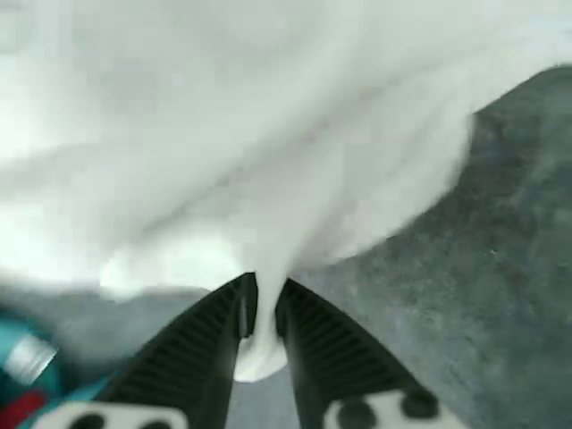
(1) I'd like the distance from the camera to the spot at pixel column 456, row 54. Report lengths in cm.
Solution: 12.9 cm.
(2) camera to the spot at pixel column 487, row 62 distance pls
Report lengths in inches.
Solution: 5.1 in.
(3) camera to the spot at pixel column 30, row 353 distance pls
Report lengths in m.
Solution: 0.167 m.
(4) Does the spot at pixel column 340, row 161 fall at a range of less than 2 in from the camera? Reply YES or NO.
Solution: NO.
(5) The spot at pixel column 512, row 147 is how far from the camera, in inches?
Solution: 5.7 in.
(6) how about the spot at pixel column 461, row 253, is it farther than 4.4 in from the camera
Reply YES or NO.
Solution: YES.
